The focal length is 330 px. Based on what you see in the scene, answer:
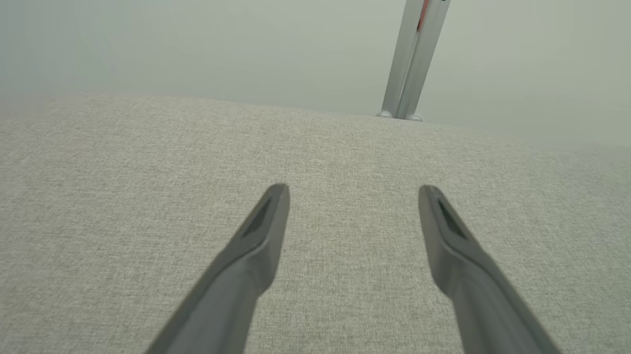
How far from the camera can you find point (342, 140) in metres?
0.317

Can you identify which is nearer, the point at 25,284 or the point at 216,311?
the point at 216,311

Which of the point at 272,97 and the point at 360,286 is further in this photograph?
the point at 272,97

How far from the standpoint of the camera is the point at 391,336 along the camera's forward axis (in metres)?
0.165

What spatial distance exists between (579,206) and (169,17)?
0.668 meters

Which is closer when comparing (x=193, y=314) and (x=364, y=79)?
(x=193, y=314)

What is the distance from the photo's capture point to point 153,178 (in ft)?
0.808

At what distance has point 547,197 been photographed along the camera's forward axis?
27.0cm

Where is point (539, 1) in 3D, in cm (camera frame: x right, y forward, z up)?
(40.4, 54.5, 32.1)

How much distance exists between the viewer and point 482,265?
0.071 meters

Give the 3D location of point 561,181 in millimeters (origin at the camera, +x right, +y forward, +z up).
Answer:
(240, 296, -4)

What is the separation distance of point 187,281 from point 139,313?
0.026 m

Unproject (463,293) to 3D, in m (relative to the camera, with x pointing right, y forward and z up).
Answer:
(0.033, 0.070, -0.026)

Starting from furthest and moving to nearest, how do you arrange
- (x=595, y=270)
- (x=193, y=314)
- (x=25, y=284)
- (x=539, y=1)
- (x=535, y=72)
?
(x=535, y=72) → (x=539, y=1) → (x=595, y=270) → (x=25, y=284) → (x=193, y=314)

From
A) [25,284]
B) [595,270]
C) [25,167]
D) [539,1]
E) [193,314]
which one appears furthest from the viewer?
[539,1]

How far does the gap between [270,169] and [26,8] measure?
64.7cm

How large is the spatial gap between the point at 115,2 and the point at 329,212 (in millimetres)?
600

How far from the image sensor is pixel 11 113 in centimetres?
31.9

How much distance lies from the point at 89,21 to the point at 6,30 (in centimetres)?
16.7

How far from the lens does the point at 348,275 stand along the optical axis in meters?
0.192

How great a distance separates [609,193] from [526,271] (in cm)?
17.7

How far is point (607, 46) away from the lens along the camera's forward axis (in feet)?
1.916

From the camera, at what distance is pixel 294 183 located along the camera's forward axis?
0.254 m
